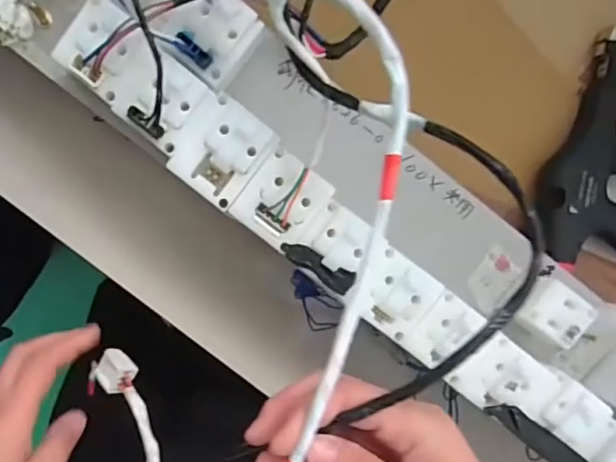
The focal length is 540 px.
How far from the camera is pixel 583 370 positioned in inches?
16.09

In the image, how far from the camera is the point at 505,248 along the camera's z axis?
39.6 centimetres

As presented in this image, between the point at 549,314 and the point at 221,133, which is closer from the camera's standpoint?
the point at 221,133

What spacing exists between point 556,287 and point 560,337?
31mm

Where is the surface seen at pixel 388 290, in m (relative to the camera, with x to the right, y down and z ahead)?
(0.047, 0.038, 0.344)

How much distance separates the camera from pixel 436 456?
24.0 centimetres

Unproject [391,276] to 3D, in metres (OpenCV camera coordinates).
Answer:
(0.049, 0.029, 0.345)

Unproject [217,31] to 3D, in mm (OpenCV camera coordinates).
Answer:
(-53, -113, 319)

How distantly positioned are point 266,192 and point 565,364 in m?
0.249

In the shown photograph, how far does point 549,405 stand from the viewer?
14.19 inches

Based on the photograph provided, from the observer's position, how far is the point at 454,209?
39.2 centimetres

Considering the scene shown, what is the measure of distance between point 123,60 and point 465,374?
11.10 inches

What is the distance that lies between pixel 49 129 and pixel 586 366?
17.56 inches

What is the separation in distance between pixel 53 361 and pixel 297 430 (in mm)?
168

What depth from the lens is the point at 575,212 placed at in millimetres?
449

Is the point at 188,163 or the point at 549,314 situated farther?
the point at 549,314

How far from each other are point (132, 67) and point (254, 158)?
0.087 m

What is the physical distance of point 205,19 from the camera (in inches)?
12.48

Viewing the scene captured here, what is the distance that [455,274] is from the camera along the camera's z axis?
0.395m

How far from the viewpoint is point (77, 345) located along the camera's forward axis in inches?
12.62
